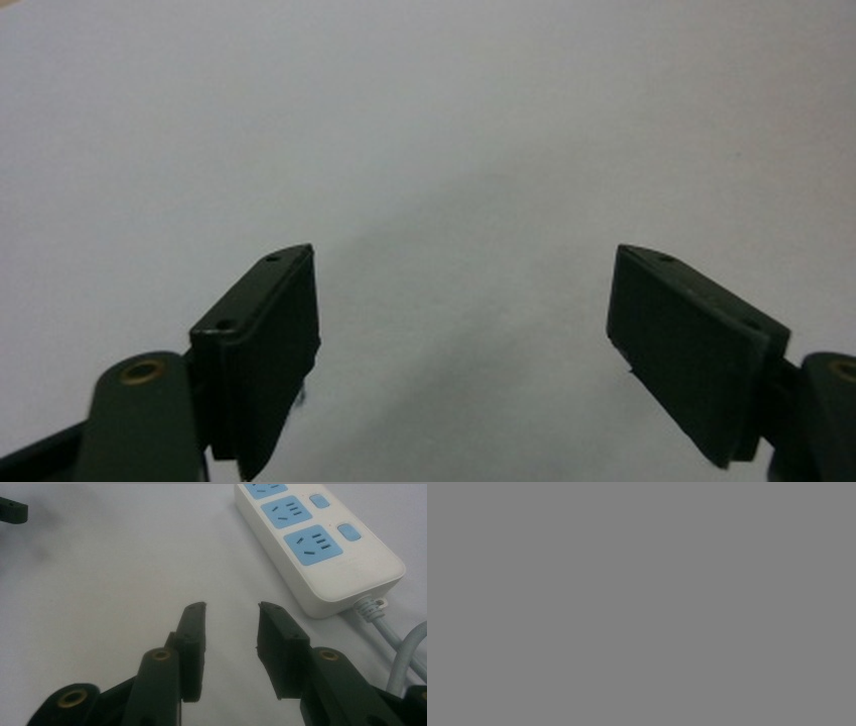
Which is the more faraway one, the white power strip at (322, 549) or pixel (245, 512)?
pixel (245, 512)

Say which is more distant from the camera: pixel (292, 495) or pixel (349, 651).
pixel (292, 495)

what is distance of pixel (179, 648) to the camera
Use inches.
about 2.9 inches

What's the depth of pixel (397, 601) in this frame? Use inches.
about 6.8 inches

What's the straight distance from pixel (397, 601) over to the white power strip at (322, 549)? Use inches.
about 2.9 inches

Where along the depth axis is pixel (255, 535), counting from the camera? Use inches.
about 8.6 inches

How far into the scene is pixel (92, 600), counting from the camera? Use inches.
about 7.9 inches

